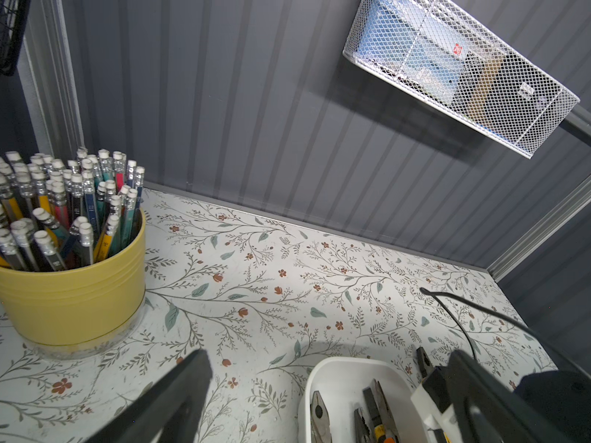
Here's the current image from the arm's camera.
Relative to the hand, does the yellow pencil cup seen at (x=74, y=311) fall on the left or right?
Left, judging by the image.
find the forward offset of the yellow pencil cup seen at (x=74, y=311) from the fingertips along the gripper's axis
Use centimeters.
Estimated 10.7 cm.
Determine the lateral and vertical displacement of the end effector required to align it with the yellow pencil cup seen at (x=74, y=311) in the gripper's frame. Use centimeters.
It's 23.2 cm to the left and 8.5 cm down in the gripper's frame.
